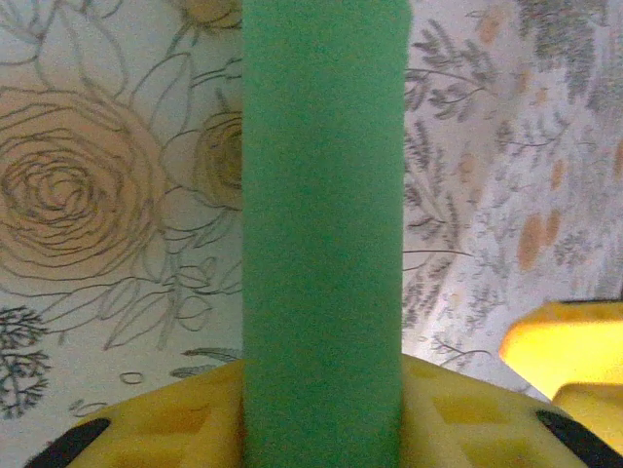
Prompt: Would you say the spot at (499, 47) is behind the spot at (421, 177), depth-wise, from the camera's view?
Response: yes

Prompt: How far does the camera sit from the spot at (171, 357)?
Response: ~9.7 centimeters

Prompt: Please report the distance between the lens and the spot at (591, 194).
Response: ~33.1 centimeters

Prompt: Compute the depth of the spot at (405, 401) in camera coordinates.
Response: ~7.0 centimeters

Prompt: Depth check: which is nearer the camera, the spot at (163, 305) or the spot at (558, 200)?
Response: the spot at (163, 305)

Prompt: Estimate the true distance between the spot at (421, 177) and the spot at (558, 200).
Response: ~17.9 centimeters

Prompt: How far apart, point to point, are the spot at (405, 401) and the spot at (171, 357)?
Response: ~6.0 centimeters

